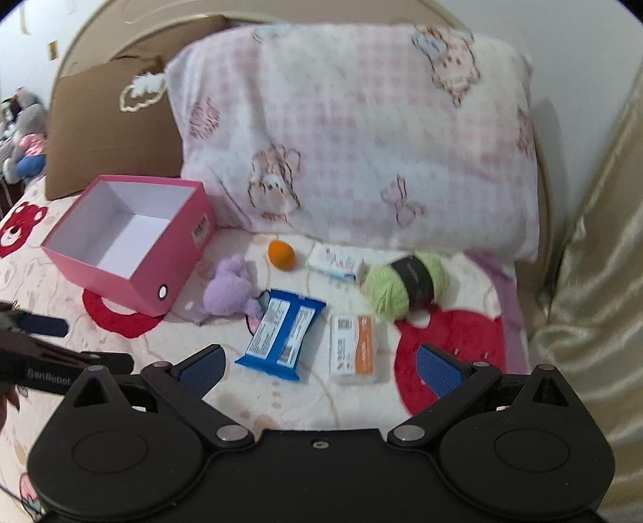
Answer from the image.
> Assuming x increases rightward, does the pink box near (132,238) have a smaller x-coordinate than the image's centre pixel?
yes
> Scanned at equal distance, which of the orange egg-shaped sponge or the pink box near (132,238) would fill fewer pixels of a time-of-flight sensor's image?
the orange egg-shaped sponge
